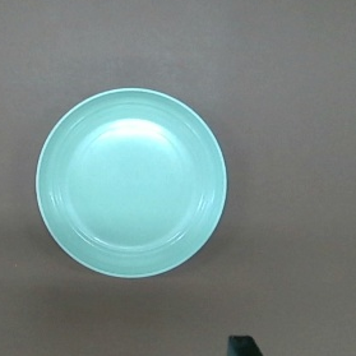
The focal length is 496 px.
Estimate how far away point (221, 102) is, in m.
0.53
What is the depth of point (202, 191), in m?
0.53
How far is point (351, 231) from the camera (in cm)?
53.5
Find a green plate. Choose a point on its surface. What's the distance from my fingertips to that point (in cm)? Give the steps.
Where the fingertips would meet: at (82, 347), depth: about 16.4 cm
Green plate: at (132, 183), depth: about 53.4 cm
Ahead = object depth - fingertip depth = 53.4 - 16.4 = 37.0 cm
Right of the fingertips: about 3.0 cm
Down from the fingertips: about -3.7 cm
Total distance = sqrt(ahead^2 + right^2 + down^2) = sqrt(37.0^2 + 3.0^2 + (-3.7)^2) = 37.3 cm
